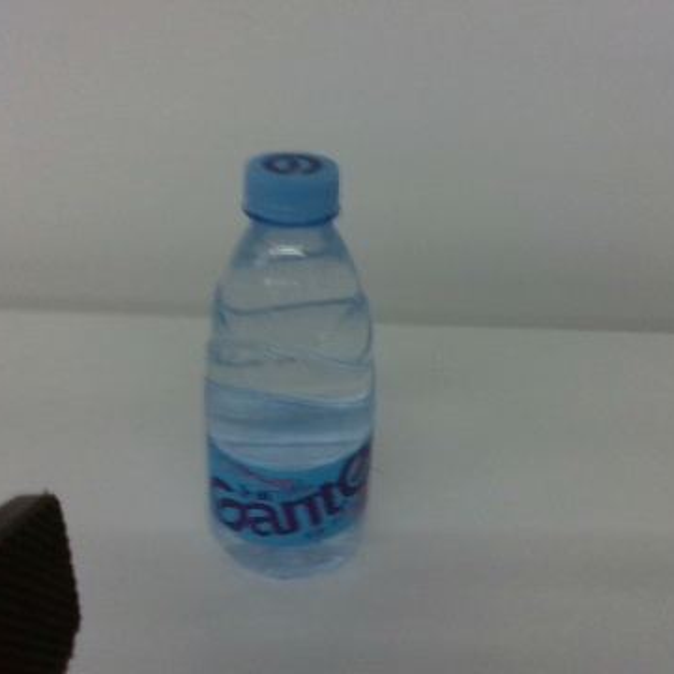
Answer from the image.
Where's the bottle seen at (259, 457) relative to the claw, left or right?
left
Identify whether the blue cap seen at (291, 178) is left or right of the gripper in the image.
left
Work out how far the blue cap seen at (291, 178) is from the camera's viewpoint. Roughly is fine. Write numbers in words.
two hundred fifty millimetres
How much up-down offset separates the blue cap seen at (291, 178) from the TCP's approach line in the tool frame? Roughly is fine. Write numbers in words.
up by thirty-one millimetres
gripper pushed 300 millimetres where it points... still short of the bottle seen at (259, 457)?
nope
